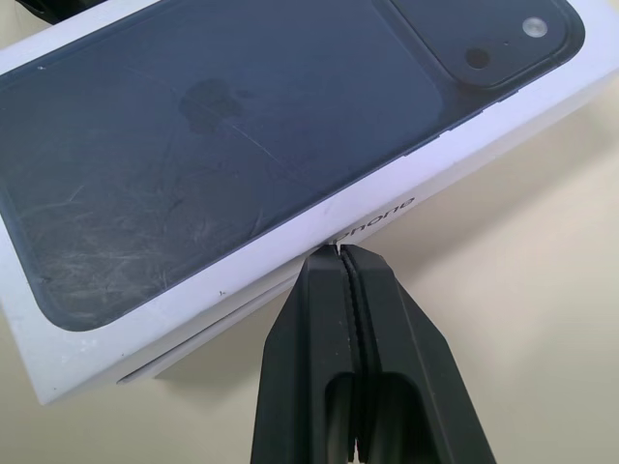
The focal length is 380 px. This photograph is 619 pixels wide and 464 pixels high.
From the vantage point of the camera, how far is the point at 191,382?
116 mm

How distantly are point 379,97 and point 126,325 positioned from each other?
82 mm

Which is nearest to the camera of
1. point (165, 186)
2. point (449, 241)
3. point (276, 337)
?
point (276, 337)

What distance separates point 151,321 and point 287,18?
8.6cm

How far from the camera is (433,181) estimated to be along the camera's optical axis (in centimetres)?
10.0

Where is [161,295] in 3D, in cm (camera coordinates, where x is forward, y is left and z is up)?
(8.6, 3.2, -1.4)

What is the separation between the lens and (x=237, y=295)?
9.0 cm

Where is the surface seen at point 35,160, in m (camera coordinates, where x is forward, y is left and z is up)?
(0.095, 0.068, 0.018)

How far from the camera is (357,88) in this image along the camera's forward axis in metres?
0.10

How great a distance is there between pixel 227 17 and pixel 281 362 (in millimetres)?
94

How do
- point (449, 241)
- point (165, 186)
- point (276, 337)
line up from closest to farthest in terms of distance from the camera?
point (276, 337), point (165, 186), point (449, 241)

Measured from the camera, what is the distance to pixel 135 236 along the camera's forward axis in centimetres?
9.0

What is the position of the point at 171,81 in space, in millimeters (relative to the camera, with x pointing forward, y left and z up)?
(101, 35, 40)

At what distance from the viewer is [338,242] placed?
0.328 ft

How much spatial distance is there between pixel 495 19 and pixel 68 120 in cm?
11.8

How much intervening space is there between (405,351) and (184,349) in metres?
0.07

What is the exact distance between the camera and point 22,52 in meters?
0.10

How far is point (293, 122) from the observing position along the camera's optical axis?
97 mm

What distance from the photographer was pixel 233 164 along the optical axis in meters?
0.09

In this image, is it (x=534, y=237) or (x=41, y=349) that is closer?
(x=41, y=349)

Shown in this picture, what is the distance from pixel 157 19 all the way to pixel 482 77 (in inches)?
3.55

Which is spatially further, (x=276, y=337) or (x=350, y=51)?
(x=350, y=51)

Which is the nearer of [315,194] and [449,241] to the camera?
[315,194]
